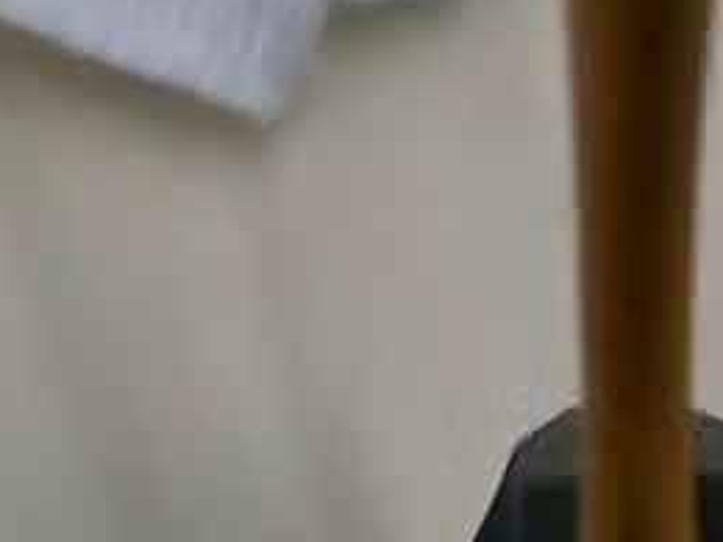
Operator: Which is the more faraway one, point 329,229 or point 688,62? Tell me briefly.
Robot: point 329,229
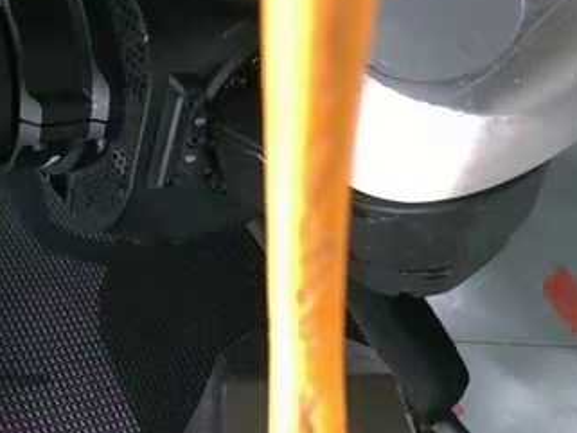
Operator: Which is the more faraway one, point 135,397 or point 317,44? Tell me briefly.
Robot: point 135,397
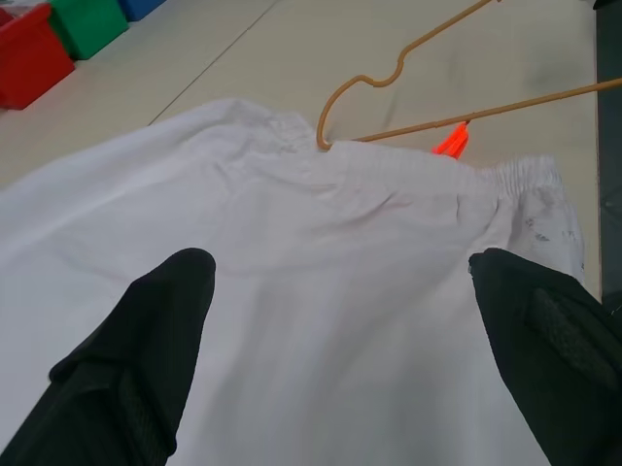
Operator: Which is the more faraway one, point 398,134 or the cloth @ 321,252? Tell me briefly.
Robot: point 398,134
